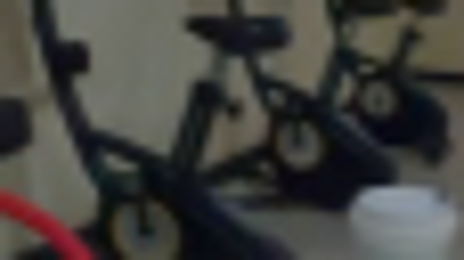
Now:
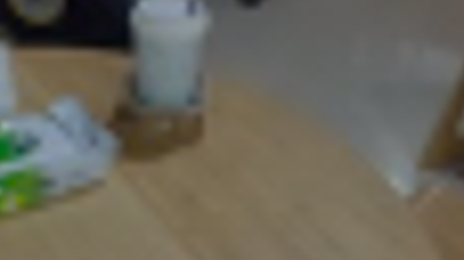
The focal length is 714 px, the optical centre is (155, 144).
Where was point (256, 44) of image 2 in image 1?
out of view
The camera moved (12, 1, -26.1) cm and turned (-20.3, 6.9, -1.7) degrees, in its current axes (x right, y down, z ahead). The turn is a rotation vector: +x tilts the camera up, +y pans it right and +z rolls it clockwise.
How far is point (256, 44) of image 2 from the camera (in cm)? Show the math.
Match in image 1: out of view, so can't triangulate
Depth ≈ 296.4 cm
